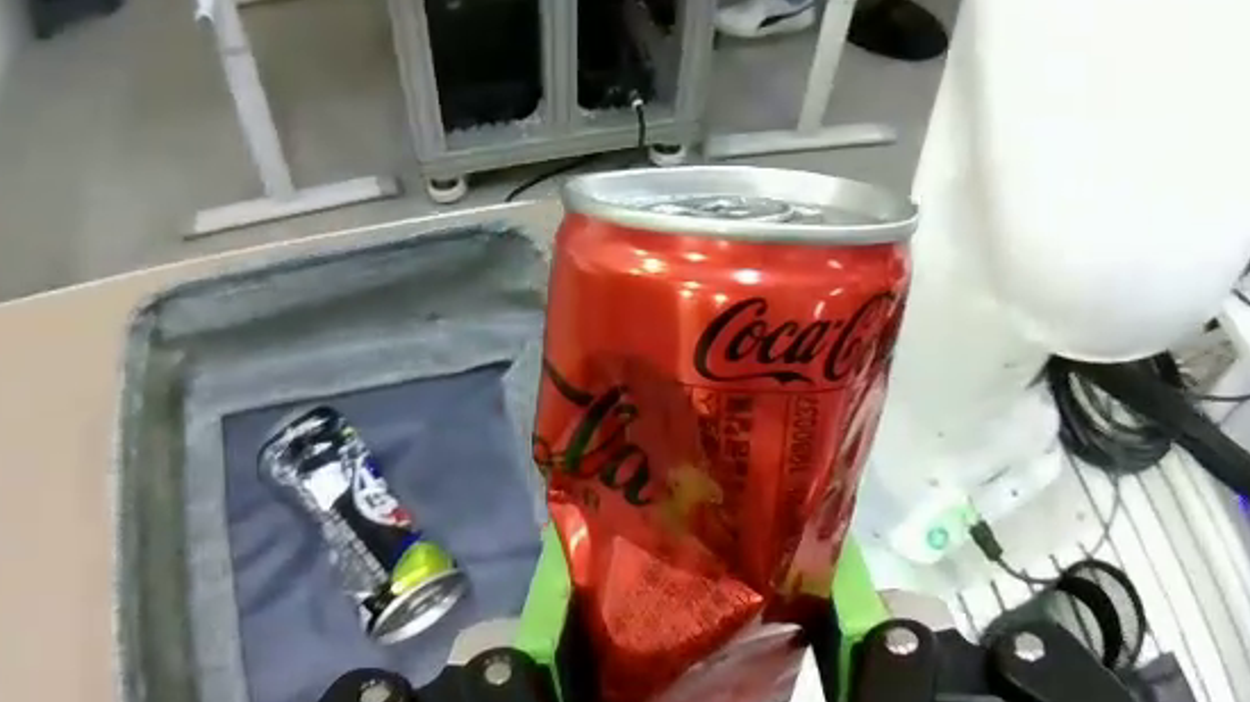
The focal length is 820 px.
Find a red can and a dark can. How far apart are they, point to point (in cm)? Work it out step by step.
Red can: at (728, 303), depth ~ 9.4 cm
Dark can: at (405, 582), depth ~ 34.7 cm
Gap in the image plane ~ 15.0 cm
Depth gap = 34.7 - 9.4 = 25.3 cm
Total distance = sqrt(gap in the image plane**2 + depth gap**2) = sqrt(15.0**2 + 25.3**2) = 29.4 cm
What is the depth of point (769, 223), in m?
0.09
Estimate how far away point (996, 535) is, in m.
0.50
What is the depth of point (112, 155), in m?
1.86
